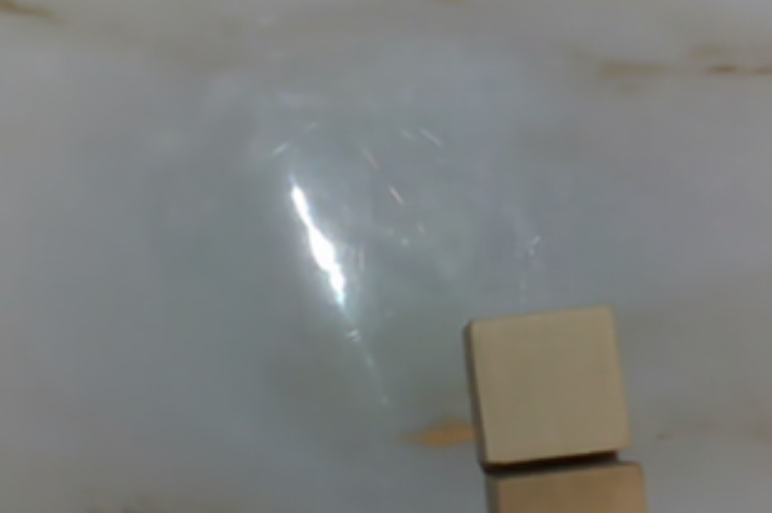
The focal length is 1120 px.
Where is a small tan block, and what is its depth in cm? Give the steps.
Pixel: (544, 357)
Endpoints: (471, 394), (622, 378)
Size in the image = √((622 − 471)² + (394 − 378)²) = 152 px
True size ≈ 3.1 cm
Distance from the camera = focal length × true size ÷ size in the image = 1120 × 3.1 ÷ 152 = 22.8 cm
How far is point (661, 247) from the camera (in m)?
0.258
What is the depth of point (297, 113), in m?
0.261
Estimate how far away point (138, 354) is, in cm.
25.7
